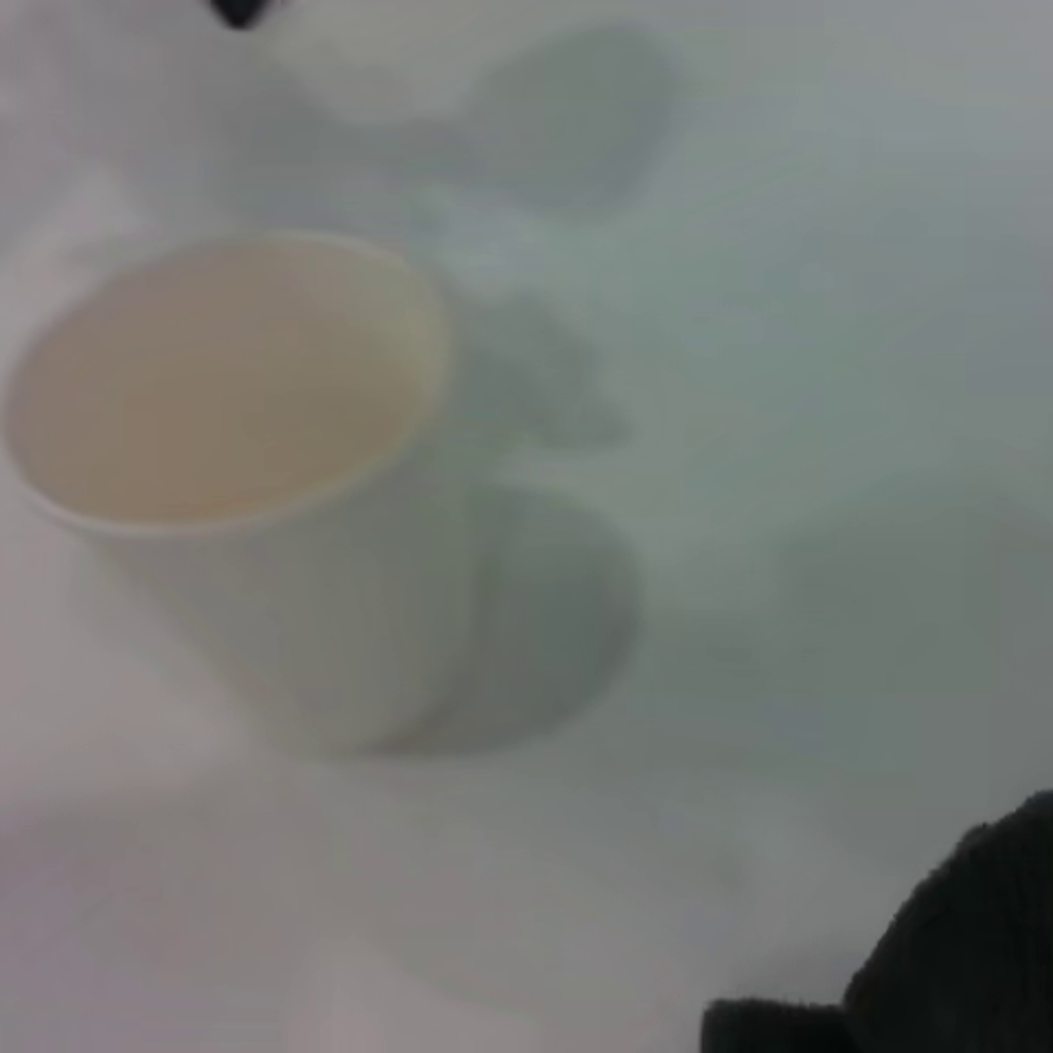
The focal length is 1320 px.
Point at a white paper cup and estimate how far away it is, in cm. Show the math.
Pixel: (227, 417)
Endpoints: (121, 277), (468, 627)
Apparent size = √((468 − 121)² + (627 − 277)²) = 493 px
Real size ≈ 8.9 cm
Distance = focal length × real size / apparent size = 1320 × 8.9 / 493 = 23.8 cm
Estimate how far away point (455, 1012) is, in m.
0.234
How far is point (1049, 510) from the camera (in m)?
0.297
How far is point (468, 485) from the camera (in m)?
0.314
